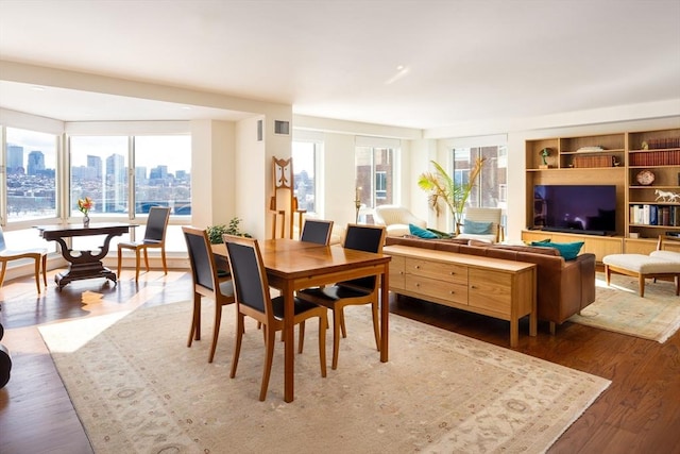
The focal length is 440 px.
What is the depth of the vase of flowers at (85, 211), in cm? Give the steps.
Edges: (86, 196), (86, 227)
Real span ≈ 38.6 cm
Apparent span = 227 - 196 = 31 px
Distance from the camera = focal length × real span / apparent span = 440 × 38.6 / 31 = 547.9 cm
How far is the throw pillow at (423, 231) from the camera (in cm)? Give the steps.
Edges: (408, 228), (438, 237)
Real span ≈ 34.0 cm
Apparent span = √((438 - 408)² + (237 - 228)²) = 31 px
Distance from the camera = focal length × real span / apparent span = 440 × 34.0 / 31 = 482.6 cm
